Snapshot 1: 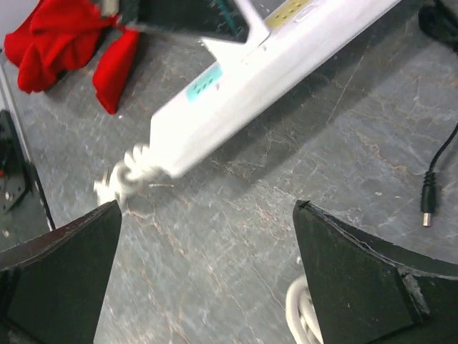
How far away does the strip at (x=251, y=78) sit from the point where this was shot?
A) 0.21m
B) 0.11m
A) 0.21m
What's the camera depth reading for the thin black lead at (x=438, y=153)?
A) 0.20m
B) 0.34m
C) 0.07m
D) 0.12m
A) 0.20m
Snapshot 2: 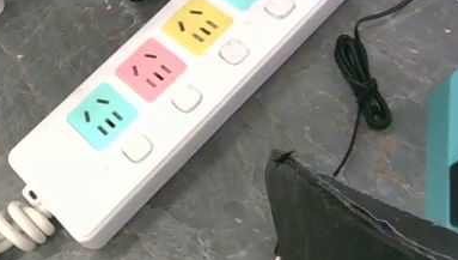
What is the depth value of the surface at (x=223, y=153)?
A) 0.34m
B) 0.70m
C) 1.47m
A) 0.34m
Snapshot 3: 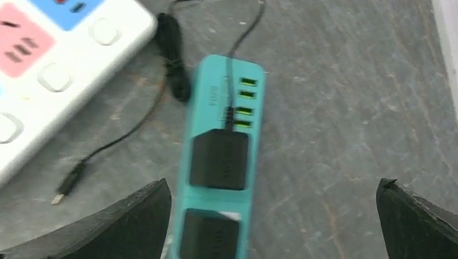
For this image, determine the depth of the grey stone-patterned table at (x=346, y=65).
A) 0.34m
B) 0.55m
A) 0.34m
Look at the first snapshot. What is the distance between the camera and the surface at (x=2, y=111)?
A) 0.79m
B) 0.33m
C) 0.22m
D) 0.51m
D) 0.51m
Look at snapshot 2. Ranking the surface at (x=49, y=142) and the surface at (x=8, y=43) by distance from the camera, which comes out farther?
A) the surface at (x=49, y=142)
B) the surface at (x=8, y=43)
B) the surface at (x=8, y=43)
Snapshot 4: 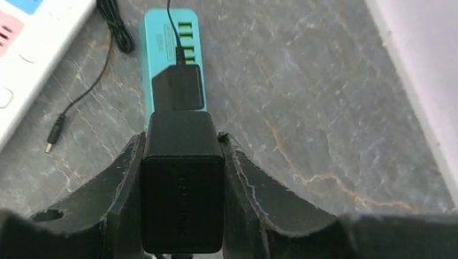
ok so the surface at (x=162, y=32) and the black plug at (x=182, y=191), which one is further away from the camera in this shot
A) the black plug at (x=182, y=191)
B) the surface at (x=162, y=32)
B) the surface at (x=162, y=32)
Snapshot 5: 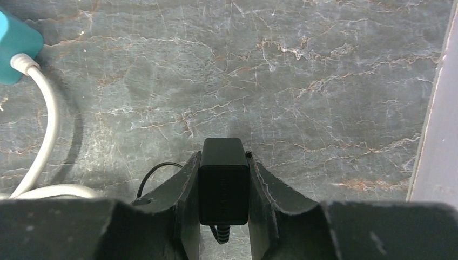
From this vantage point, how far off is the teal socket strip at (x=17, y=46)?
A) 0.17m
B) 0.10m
A) 0.17m
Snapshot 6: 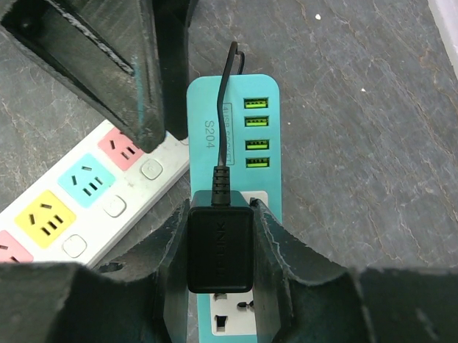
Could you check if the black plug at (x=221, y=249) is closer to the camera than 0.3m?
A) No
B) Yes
B) Yes
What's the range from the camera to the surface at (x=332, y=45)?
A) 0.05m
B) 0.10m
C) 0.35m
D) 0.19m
C) 0.35m
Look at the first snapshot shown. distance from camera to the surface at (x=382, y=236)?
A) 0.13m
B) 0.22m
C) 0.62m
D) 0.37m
B) 0.22m
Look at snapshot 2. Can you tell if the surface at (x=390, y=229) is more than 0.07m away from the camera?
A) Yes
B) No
A) Yes
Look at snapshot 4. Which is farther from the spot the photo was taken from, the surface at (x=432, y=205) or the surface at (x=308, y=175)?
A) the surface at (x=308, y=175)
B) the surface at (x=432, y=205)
B) the surface at (x=432, y=205)
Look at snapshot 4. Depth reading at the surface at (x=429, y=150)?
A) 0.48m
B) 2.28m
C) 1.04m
A) 0.48m
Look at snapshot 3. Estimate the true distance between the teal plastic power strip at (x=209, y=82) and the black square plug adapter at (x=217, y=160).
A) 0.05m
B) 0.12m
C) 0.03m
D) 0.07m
D) 0.07m
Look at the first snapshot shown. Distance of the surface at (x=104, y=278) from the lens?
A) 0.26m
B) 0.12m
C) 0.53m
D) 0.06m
B) 0.12m
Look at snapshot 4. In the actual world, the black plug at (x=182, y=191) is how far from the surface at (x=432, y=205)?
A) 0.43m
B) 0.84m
A) 0.43m
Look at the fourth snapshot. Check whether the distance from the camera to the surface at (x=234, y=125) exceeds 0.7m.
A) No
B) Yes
A) No
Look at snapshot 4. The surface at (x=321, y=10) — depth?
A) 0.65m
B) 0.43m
B) 0.43m
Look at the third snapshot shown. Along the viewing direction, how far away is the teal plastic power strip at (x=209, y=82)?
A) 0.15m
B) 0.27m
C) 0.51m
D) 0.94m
B) 0.27m
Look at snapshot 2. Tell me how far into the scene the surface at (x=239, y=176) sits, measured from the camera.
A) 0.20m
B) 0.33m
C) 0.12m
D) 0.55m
B) 0.33m
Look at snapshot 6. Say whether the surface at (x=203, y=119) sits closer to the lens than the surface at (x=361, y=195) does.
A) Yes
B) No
A) Yes
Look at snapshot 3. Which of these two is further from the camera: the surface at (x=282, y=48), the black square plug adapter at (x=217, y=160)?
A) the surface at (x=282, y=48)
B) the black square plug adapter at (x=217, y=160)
A) the surface at (x=282, y=48)
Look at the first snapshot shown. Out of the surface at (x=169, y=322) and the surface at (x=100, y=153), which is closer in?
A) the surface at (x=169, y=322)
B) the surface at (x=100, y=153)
A) the surface at (x=169, y=322)
